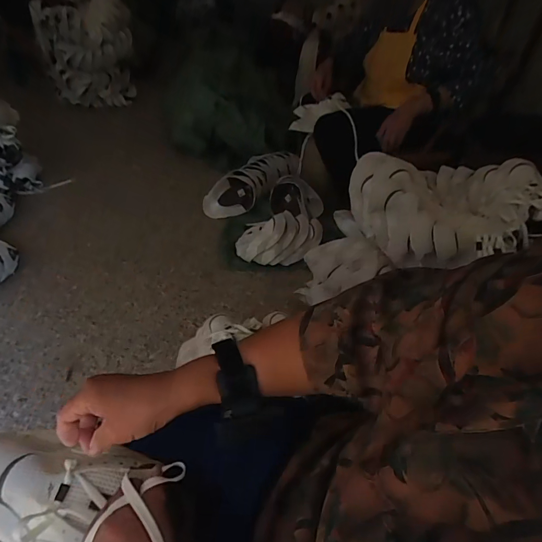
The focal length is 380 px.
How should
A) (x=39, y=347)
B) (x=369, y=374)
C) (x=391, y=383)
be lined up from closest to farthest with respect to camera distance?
(x=391, y=383)
(x=369, y=374)
(x=39, y=347)

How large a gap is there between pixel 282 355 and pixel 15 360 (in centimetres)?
93.8

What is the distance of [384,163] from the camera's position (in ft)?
2.626

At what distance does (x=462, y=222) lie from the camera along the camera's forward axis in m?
0.695

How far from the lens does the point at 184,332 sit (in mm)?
1097

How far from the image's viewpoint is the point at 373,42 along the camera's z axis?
1494 mm

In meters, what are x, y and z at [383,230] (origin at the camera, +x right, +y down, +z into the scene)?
(0.229, -0.084, 0.786)

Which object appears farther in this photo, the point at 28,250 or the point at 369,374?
the point at 28,250

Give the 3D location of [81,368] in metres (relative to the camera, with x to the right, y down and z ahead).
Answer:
(-0.482, 0.247, 0.977)

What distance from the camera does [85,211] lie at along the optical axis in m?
1.493

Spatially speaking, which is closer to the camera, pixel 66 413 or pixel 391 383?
pixel 391 383

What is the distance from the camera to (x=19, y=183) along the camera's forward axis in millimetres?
1548

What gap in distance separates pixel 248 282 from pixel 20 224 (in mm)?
889

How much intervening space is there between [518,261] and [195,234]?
4.212ft

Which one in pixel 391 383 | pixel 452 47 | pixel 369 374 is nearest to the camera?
pixel 391 383

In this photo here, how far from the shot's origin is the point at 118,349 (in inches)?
40.34

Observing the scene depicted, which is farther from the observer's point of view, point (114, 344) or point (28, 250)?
point (28, 250)

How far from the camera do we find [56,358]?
3.288 feet

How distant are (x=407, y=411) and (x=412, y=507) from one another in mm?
66

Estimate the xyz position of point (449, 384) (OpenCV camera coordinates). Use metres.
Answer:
(0.119, 0.076, 0.257)

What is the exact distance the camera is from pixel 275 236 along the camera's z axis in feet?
4.079

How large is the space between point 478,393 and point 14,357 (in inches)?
43.99

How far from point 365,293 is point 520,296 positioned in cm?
13.9
